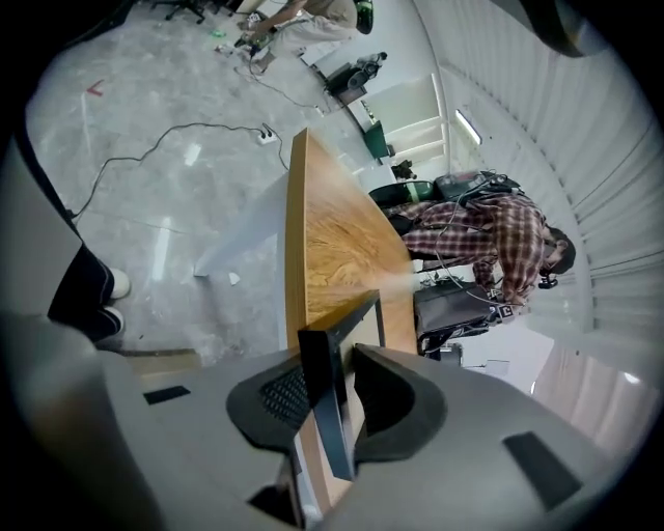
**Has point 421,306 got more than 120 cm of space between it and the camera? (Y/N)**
N

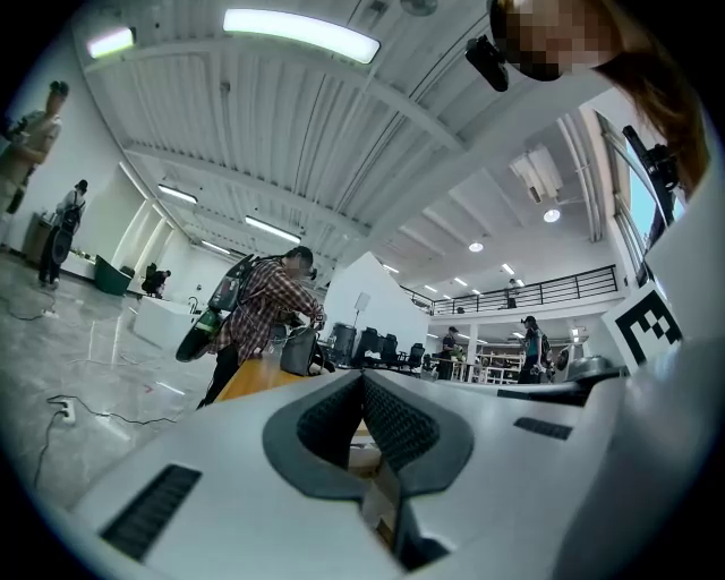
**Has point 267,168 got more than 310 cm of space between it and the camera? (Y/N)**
N

